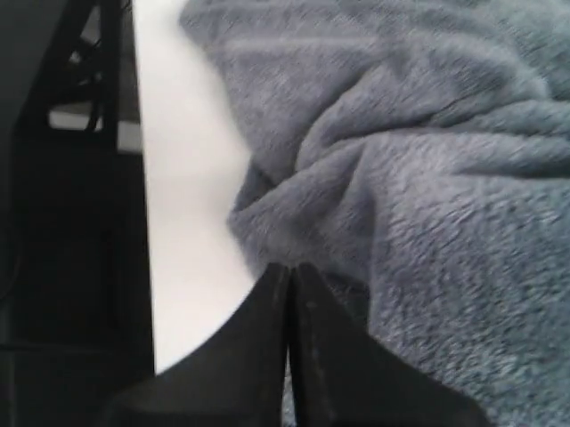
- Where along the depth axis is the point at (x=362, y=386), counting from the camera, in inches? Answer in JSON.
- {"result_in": 2.4}
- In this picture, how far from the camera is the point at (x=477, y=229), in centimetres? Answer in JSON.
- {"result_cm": 13.4}
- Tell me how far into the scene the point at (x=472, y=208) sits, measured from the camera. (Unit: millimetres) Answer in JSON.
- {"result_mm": 135}
